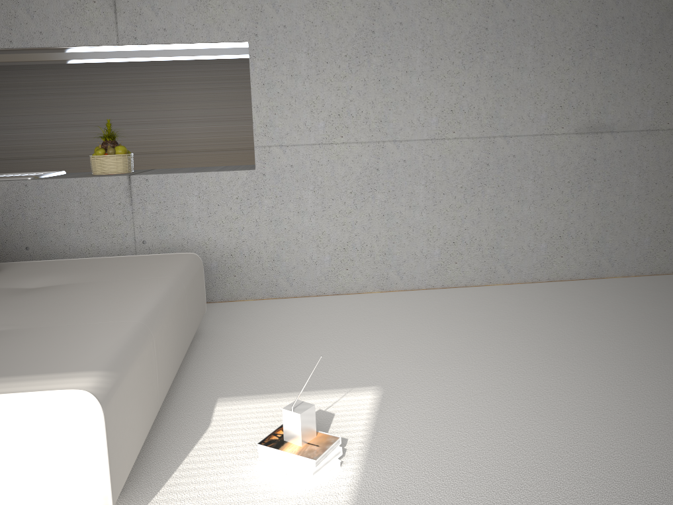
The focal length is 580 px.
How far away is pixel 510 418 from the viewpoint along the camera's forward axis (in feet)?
8.54

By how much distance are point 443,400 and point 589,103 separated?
2945 mm

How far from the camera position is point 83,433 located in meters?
1.81

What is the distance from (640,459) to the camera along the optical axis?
2259mm

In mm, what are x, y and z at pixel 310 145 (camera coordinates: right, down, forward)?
(-197, -813, 4417)

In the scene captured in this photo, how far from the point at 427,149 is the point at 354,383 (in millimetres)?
2164

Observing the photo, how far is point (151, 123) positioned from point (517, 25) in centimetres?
555

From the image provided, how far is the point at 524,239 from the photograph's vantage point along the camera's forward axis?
15.4 feet

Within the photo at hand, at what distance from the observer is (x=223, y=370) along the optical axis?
10.7 ft

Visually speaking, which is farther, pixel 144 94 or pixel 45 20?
pixel 144 94

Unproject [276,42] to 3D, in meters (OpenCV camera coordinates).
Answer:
(-0.44, -1.56, 4.25)

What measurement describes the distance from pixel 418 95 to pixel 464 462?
2913 mm

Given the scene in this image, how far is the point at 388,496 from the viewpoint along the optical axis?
2.11 metres

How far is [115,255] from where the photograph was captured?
14.6 feet

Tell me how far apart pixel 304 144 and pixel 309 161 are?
132 mm

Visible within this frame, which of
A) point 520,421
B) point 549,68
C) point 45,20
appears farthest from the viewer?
point 549,68

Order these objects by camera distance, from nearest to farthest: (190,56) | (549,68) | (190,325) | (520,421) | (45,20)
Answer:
(520,421)
(190,325)
(45,20)
(549,68)
(190,56)

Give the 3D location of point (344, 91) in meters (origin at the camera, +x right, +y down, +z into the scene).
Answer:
(0.06, -1.22, 4.36)

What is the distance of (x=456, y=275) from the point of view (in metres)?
4.71

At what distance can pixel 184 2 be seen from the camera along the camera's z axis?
4138 millimetres

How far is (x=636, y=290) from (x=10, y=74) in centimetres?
808

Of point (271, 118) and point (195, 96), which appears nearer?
point (271, 118)
